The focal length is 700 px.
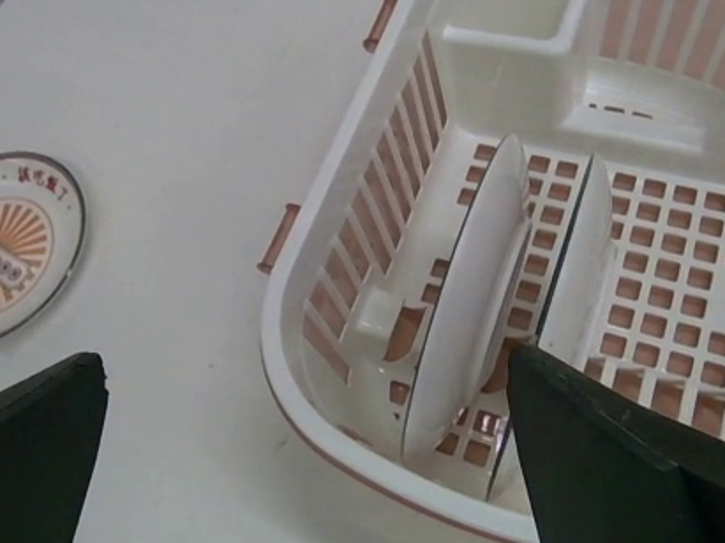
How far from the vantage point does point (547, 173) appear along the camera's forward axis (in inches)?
21.75

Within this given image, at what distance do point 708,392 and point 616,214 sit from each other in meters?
0.15

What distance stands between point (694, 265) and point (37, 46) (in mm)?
676

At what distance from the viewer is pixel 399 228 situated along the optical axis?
1.696 ft

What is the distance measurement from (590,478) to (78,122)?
67.9 centimetres

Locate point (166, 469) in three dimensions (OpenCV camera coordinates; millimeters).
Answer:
(-146, 148, 511)

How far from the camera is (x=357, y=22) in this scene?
67.1 centimetres

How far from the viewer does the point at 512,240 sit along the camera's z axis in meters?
0.35

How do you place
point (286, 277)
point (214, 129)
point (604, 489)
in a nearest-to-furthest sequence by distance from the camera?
point (604, 489)
point (286, 277)
point (214, 129)

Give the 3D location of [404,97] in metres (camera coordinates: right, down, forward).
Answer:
(0.028, -0.116, 0.467)

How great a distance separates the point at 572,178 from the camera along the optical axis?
0.55 m

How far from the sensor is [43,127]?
683 millimetres

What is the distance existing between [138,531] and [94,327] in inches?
6.85

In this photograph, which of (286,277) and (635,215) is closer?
(286,277)

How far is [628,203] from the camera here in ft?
1.74

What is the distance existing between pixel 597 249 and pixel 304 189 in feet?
1.03

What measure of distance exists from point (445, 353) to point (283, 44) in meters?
0.45

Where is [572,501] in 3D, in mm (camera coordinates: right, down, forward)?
(33, 36, 111)

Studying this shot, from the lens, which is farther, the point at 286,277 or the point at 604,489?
the point at 286,277

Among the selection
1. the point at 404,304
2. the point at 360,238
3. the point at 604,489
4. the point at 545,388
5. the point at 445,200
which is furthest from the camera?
the point at 445,200

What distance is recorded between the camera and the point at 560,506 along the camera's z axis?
11.7 cm

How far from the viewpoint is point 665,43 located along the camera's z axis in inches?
20.62

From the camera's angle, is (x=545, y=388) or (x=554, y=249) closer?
(x=545, y=388)
